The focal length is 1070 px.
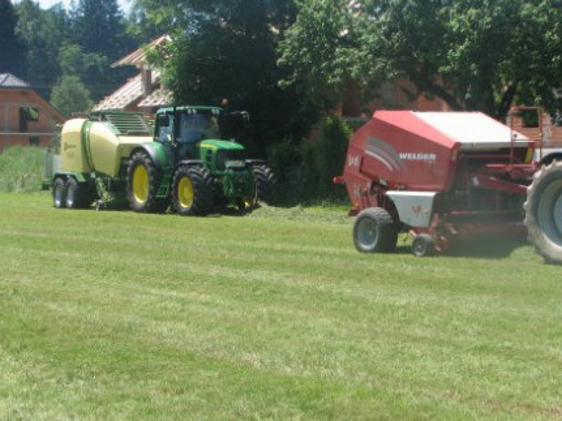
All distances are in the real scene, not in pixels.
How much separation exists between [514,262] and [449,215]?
4.65ft

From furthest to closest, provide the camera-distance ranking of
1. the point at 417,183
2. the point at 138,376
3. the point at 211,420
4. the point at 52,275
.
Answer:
the point at 417,183, the point at 52,275, the point at 138,376, the point at 211,420

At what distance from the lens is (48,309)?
9.83 meters

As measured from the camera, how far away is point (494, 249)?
15305 mm

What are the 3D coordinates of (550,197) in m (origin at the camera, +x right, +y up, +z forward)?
(3.50, 0.17, 13.82)

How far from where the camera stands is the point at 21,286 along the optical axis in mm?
11515

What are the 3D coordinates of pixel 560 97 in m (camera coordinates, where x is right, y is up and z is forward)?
(6.52, 2.65, 24.92)

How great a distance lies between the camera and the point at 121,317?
9425 millimetres

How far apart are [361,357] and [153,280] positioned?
485cm

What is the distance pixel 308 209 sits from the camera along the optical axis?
86.0 ft

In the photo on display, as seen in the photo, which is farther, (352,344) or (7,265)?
(7,265)

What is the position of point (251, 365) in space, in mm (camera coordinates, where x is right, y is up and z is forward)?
(-208, -1075, 7397)

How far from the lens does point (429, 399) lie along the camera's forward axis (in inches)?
252

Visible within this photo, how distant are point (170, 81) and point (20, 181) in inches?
471

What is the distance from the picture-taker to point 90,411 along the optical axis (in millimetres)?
6210

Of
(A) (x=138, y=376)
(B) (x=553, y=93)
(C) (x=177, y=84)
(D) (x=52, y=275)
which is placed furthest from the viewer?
(C) (x=177, y=84)

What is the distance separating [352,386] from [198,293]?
4.44m

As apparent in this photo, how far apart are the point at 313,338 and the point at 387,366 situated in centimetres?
118

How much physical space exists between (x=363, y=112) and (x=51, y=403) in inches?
1043

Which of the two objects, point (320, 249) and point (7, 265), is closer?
point (7, 265)

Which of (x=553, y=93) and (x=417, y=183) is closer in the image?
(x=417, y=183)

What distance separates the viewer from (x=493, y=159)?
15.4m

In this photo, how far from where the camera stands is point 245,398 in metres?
6.46
